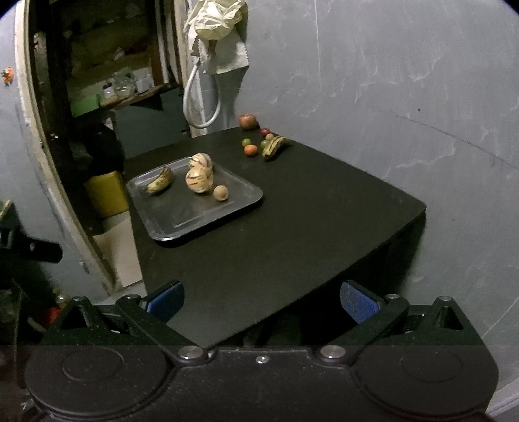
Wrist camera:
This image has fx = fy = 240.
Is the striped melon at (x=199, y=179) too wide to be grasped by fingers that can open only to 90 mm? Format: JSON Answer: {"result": false}
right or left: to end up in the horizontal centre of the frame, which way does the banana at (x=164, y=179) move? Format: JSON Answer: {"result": "right"}
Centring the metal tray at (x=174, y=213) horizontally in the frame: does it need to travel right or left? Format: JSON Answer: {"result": "right"}
